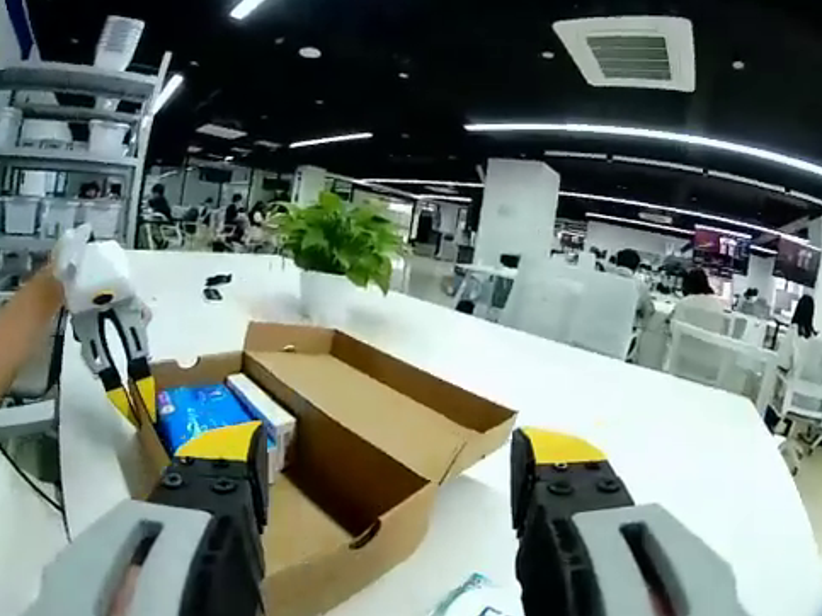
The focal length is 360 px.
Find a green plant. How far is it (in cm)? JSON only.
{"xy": [339, 237], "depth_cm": 88.1}
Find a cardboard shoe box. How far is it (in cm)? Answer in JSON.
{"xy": [385, 431], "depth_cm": 31.4}
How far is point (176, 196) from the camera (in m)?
4.96
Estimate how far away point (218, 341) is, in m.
0.67
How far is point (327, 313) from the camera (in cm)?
93.5
